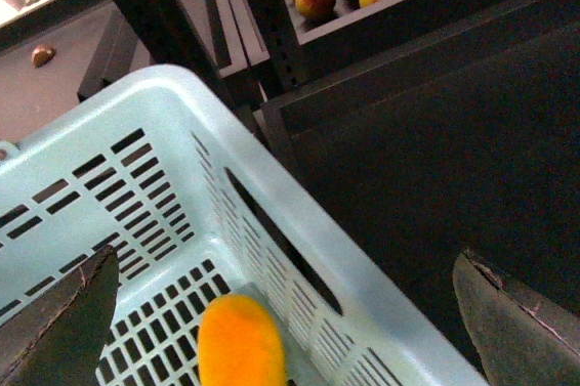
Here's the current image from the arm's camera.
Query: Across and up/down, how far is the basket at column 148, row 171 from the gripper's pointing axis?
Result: Left: 0.088 metres, then down: 0.086 metres
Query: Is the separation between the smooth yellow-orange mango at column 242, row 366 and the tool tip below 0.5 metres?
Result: Yes
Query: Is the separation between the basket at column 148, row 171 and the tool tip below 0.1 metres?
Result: No
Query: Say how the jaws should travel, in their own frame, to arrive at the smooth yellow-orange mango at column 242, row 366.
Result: Left: 0.015 metres, then down: 0.195 metres, then forward: 0.105 metres
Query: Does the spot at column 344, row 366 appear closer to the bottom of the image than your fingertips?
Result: Yes
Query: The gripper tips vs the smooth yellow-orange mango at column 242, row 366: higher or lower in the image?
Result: Higher
